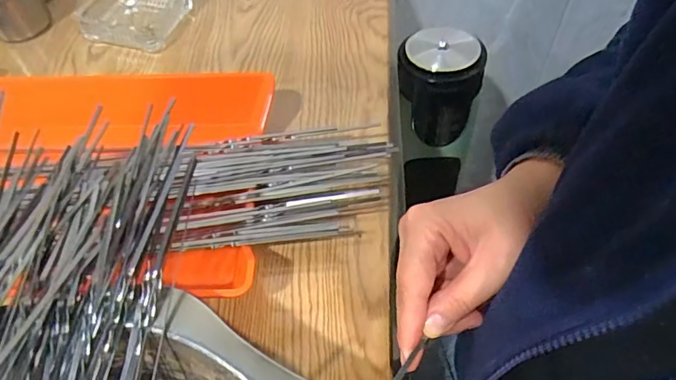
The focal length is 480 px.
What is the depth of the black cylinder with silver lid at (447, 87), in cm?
68.9
